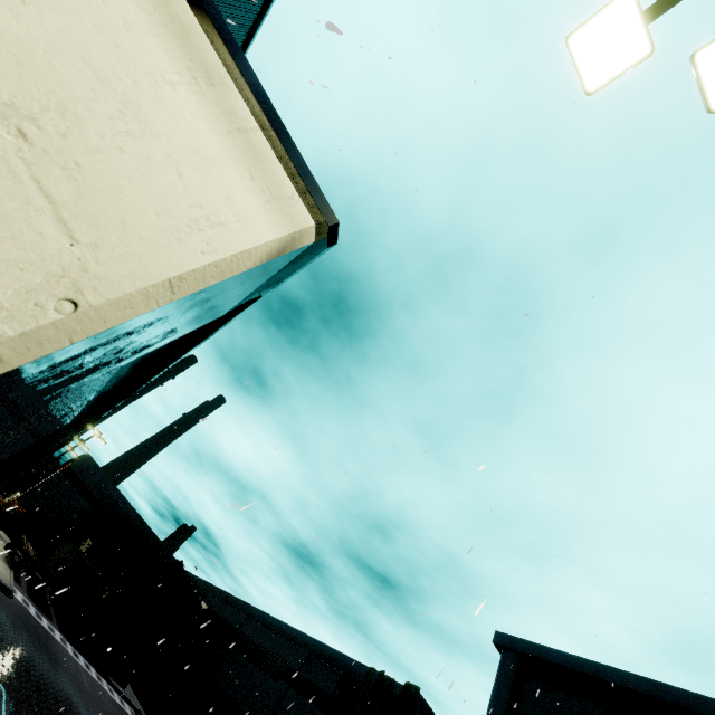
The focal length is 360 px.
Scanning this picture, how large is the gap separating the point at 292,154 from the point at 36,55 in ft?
2.31

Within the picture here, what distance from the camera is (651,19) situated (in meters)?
3.73

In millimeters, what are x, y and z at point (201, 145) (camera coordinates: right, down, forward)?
(-492, -668, 1128)

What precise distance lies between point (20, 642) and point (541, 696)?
27.9m

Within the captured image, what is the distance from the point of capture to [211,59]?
1.24m

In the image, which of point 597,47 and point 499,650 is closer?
point 597,47

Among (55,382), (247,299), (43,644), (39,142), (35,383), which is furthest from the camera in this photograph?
(43,644)

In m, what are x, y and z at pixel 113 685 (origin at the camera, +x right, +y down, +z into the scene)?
(-20.11, 27.01, 29.45)

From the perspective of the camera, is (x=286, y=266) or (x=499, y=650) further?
(x=499, y=650)

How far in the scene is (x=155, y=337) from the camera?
4.74ft

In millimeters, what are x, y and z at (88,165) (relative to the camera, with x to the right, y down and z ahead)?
(-671, -478, 893)

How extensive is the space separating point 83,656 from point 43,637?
8.56 meters

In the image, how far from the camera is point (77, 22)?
3.15ft

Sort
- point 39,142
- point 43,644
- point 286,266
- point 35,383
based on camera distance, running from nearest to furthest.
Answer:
point 39,142 < point 35,383 < point 286,266 < point 43,644

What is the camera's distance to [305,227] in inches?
53.1

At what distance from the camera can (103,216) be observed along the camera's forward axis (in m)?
0.89

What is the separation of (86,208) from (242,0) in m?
14.1

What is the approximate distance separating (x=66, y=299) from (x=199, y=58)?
977mm

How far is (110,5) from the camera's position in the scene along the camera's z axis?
1.04 meters

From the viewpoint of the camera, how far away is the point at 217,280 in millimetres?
1102

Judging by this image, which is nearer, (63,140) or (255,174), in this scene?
(63,140)

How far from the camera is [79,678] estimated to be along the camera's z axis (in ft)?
76.6

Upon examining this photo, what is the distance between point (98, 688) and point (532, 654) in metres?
29.8
